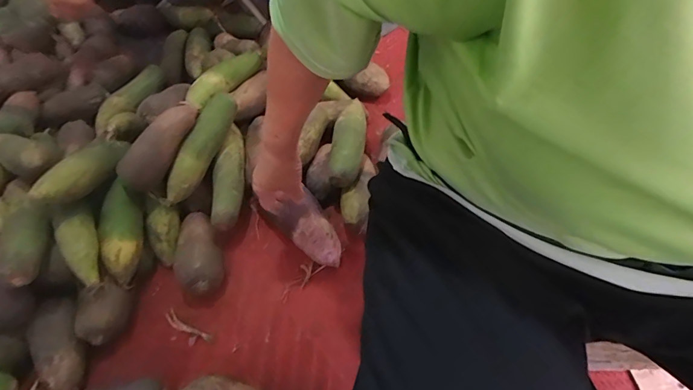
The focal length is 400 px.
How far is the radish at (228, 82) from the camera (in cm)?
74.1
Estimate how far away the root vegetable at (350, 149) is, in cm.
71.6
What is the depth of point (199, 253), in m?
0.63
